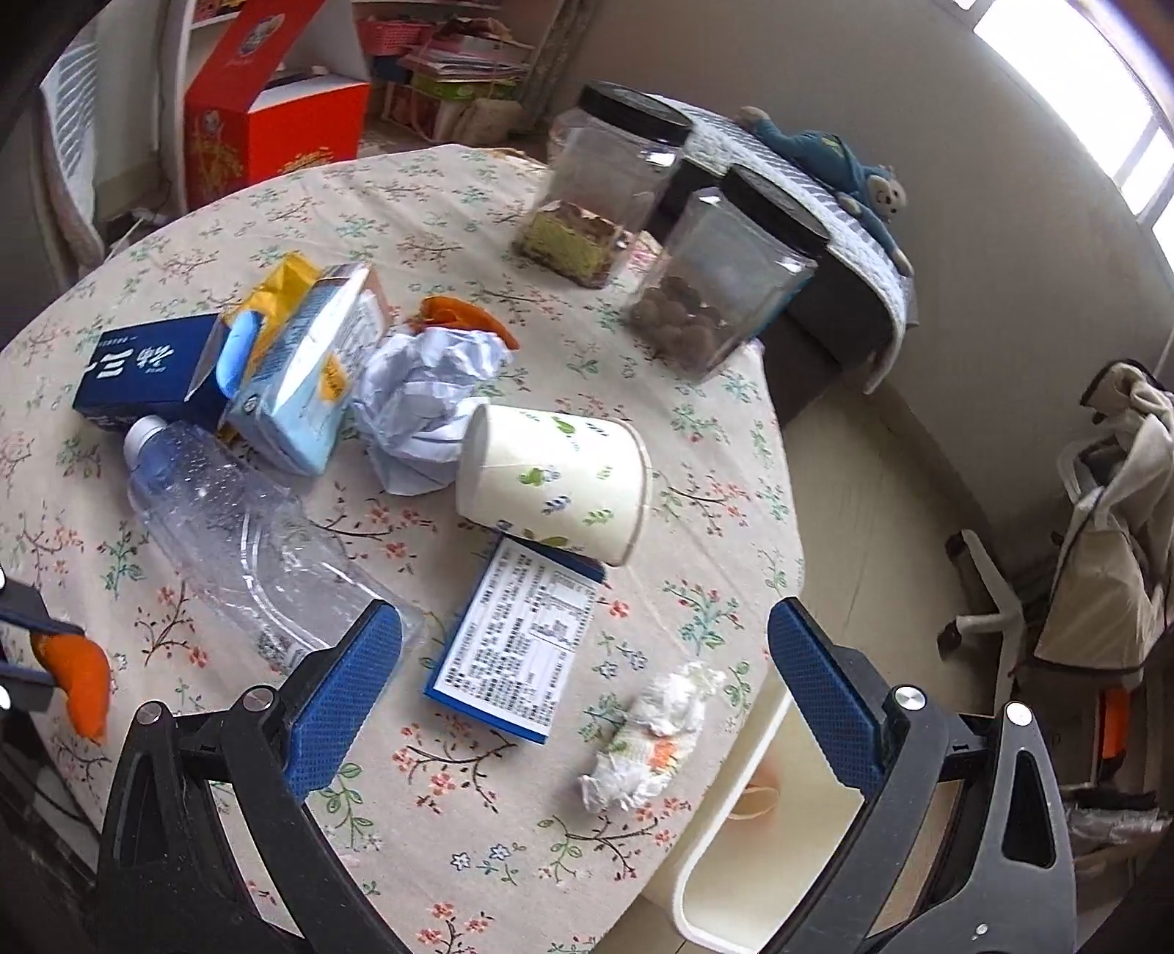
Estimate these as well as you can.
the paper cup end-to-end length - 0.09 m
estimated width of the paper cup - 0.06 m
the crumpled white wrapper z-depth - 0.18 m
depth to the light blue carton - 0.18 m
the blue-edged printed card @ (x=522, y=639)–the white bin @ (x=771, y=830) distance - 0.40 m
